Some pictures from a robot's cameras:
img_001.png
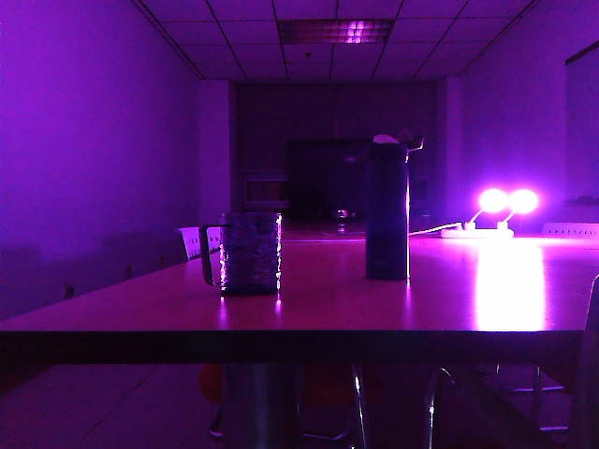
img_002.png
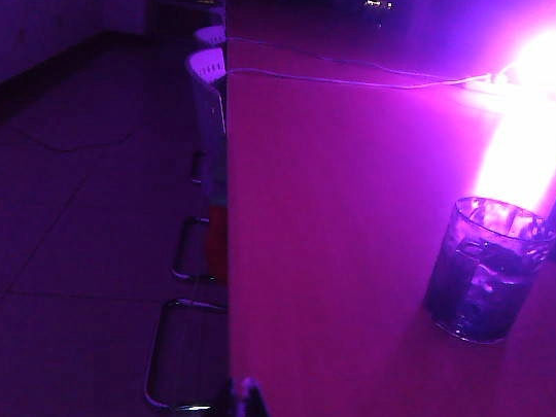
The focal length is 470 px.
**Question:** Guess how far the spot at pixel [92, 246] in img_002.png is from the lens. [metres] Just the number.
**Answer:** 1.85

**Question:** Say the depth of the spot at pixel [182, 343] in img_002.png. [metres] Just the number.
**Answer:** 1.47

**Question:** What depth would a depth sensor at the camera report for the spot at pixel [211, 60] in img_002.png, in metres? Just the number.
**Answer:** 1.12

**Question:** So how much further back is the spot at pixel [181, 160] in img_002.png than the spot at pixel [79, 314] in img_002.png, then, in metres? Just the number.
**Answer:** 1.24

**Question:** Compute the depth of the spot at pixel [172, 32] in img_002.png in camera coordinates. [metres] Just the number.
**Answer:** 6.02

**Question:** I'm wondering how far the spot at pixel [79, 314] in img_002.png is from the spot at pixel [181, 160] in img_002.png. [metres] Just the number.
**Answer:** 1.39

